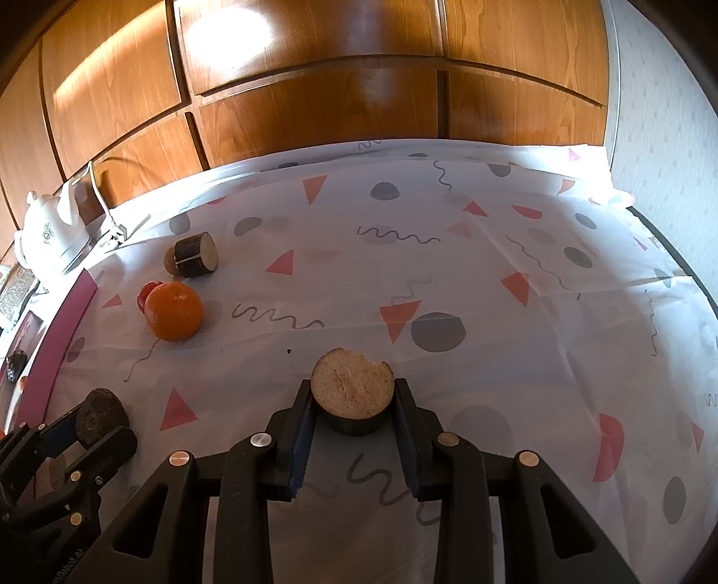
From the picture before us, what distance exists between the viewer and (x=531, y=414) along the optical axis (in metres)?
0.10

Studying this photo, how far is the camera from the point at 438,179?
255 millimetres

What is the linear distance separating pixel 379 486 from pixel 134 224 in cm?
50.8

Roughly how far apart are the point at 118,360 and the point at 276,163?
0.34 meters

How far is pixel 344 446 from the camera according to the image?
0.11 meters

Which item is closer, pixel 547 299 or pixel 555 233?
pixel 547 299

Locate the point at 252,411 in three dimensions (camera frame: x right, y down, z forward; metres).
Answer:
(-0.049, 0.048, 0.122)

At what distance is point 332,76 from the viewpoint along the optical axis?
282 millimetres

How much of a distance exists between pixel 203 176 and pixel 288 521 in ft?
1.49

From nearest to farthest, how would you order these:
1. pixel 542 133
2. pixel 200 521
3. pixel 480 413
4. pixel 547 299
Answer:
pixel 200 521 < pixel 480 413 < pixel 547 299 < pixel 542 133

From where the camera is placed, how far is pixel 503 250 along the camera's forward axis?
0.19 meters

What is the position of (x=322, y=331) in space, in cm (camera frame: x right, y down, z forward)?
(-1.7, 1.0, 15.4)

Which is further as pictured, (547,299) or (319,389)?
(547,299)

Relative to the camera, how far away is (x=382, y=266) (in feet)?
0.62

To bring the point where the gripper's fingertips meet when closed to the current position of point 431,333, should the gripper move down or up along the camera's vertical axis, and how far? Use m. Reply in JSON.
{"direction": "up", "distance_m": 0.026}

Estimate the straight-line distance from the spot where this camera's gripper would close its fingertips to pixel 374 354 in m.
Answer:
0.02

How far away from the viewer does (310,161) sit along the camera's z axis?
0.36 m

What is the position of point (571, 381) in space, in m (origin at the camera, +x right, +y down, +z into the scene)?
(0.116, 0.036, 0.110)

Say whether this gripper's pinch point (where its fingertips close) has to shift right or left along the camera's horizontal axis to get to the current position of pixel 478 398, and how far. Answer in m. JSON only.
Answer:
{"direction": "right", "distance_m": 0.057}

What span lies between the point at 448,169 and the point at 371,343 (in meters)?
0.22

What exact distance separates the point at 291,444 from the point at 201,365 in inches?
3.84

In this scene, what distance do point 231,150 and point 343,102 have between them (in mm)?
188

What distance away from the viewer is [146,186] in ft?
1.19

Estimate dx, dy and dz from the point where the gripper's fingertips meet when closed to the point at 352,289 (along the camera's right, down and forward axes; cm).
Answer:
(-0.1, -5.2, 4.6)

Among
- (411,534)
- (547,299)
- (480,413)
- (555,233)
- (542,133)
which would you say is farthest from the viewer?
(542,133)

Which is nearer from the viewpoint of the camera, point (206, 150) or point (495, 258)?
point (495, 258)

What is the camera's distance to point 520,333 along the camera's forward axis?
0.447ft
